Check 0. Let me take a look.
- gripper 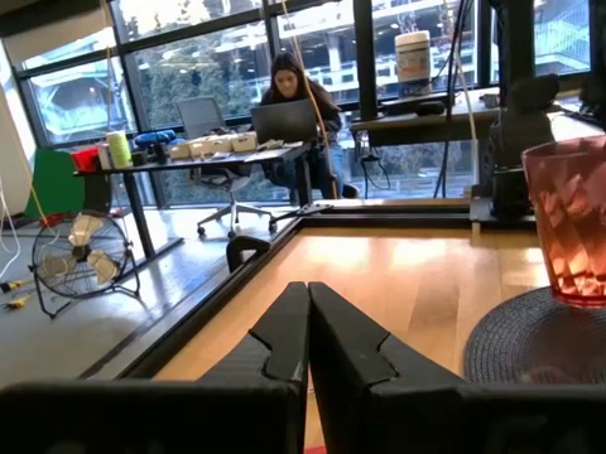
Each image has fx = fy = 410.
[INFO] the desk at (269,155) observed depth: 2.1m
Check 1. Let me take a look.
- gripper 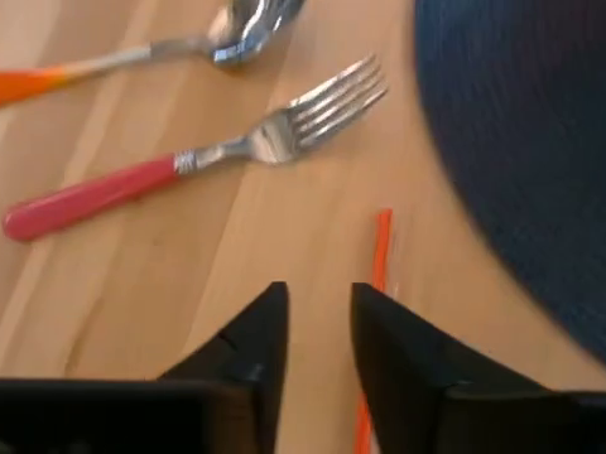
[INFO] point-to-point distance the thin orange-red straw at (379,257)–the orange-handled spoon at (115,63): 0.2m
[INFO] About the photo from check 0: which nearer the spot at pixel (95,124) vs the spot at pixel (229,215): The spot at pixel (229,215)
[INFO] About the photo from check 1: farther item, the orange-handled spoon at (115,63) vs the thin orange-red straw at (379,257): The orange-handled spoon
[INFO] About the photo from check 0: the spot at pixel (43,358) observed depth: 1.9m
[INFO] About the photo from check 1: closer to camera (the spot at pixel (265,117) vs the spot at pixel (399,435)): The spot at pixel (399,435)
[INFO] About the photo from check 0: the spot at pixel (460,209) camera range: 0.8m
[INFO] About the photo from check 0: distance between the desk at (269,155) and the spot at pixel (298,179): 0.4m
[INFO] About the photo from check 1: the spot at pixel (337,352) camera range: 0.2m
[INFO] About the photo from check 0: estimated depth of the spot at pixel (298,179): 2.5m
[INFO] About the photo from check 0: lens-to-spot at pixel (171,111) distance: 3.8m
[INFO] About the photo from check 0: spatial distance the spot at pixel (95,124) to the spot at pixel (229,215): 1.9m
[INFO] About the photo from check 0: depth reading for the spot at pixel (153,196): 4.1m
